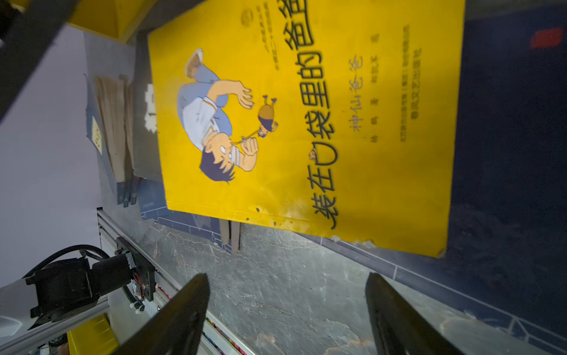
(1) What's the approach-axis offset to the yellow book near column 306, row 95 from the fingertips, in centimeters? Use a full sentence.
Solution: The axial distance from the jaws to the yellow book near column 306, row 95 is 5.6 centimetres.
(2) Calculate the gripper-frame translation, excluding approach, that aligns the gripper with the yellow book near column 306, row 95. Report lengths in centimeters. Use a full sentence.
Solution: The in-plane displacement between the gripper axis and the yellow book near column 306, row 95 amounts to 1.3 centimetres to the right and 7.3 centimetres up.
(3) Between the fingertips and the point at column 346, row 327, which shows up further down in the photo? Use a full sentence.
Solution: The point at column 346, row 327 is further down in the photo.
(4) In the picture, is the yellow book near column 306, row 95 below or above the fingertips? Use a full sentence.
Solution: The yellow book near column 306, row 95 appears above the fingertips in the picture.
